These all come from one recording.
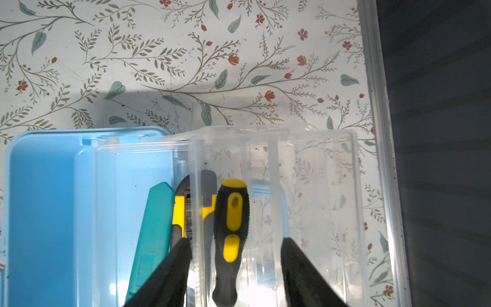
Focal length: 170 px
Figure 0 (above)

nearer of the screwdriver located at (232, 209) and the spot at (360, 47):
The screwdriver located at (232, 209)
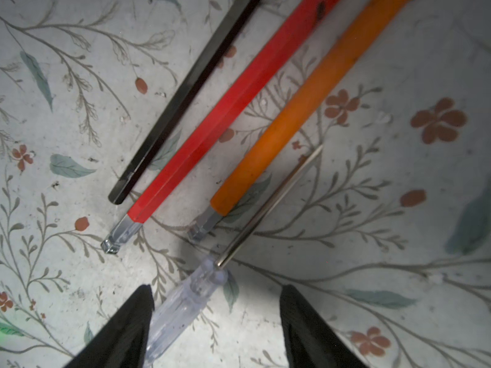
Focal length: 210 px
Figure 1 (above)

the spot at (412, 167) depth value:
9.5 centimeters
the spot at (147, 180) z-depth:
10.5 centimeters
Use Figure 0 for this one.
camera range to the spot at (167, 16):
25.3 centimeters
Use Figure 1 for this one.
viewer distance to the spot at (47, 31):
9.6 centimeters
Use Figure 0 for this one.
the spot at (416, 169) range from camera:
29.0 centimeters
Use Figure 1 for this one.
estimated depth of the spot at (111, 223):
11.1 centimeters
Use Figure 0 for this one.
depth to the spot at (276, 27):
26.8 centimeters
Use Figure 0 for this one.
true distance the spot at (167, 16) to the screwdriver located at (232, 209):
28.0 centimeters
